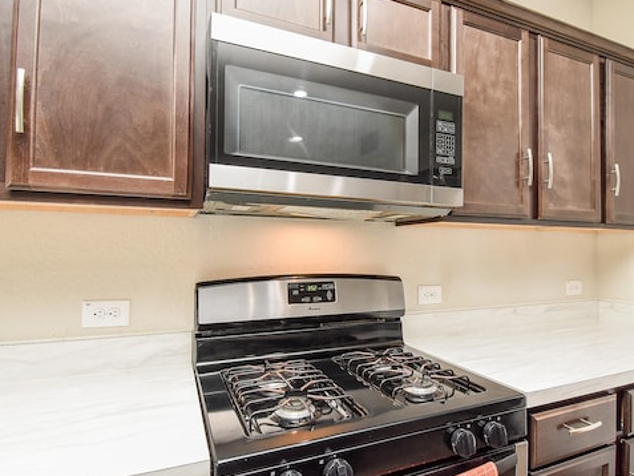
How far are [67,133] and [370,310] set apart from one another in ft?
3.59

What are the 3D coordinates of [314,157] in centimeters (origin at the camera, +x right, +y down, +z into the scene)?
(-1, -23, 118)

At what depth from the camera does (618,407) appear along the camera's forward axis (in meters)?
1.27

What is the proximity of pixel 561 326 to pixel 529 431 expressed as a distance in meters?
1.16

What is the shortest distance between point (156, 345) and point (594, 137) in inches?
76.3

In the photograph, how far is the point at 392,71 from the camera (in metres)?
1.27

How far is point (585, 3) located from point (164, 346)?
282cm

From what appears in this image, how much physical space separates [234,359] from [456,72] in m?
1.25

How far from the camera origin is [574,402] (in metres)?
1.19

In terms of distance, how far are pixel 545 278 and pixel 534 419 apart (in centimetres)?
119

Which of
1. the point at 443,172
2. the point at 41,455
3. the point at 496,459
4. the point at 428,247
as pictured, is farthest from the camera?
the point at 428,247

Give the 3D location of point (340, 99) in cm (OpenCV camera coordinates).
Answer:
(7, -40, 122)

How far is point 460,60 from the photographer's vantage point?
58.1 inches

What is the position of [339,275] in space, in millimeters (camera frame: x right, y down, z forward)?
(88, 144, 1555)

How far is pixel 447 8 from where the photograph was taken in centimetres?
147

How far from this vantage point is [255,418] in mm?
967

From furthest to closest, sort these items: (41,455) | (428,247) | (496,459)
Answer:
(428,247) → (496,459) → (41,455)

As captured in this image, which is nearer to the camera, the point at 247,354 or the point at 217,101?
the point at 217,101

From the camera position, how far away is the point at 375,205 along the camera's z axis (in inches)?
50.1

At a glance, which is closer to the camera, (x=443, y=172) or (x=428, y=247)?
(x=443, y=172)

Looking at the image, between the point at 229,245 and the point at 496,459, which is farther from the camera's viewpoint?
the point at 229,245

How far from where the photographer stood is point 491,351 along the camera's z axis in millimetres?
1555

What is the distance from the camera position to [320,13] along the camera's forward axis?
128 centimetres
